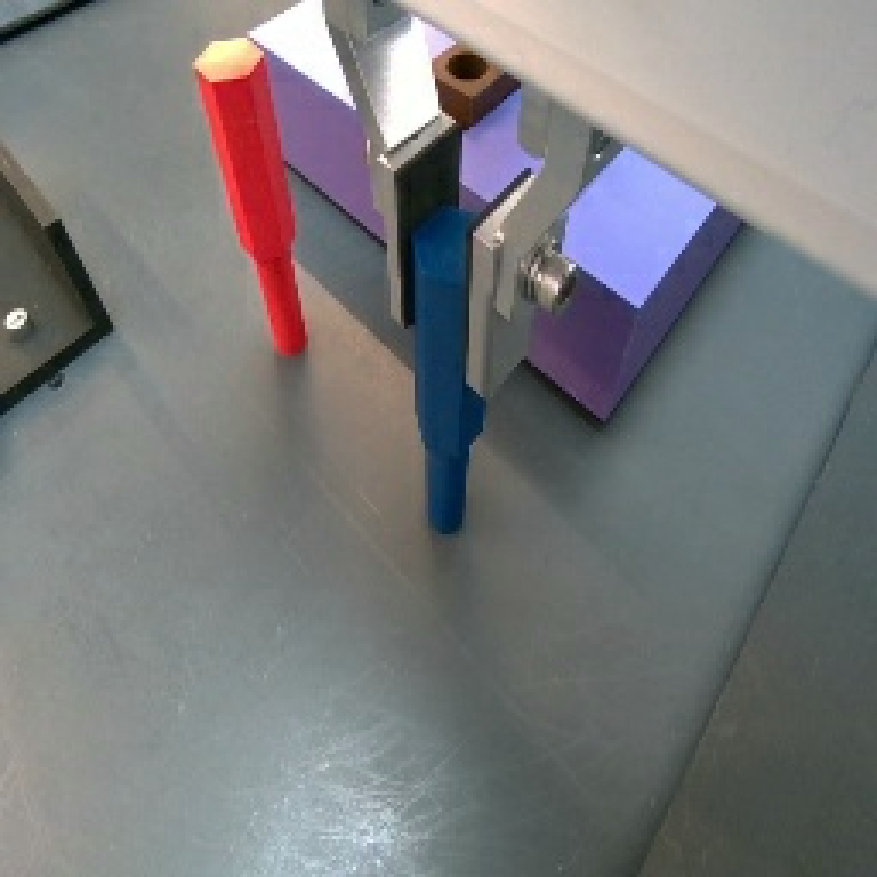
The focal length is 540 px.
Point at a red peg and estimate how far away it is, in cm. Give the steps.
Pixel: (255, 207)
Edge pixels: (230, 203), (290, 191)
Size in the image = √((290 - 230)² + (203 - 191)²) = 61 px
Real size ≈ 2.2 cm
Distance from the camera = focal length · real size / size in the image = 540 · 2.2 / 61 = 19.5 cm
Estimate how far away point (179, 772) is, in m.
0.170
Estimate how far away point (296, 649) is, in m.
0.188
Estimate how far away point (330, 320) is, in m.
0.259
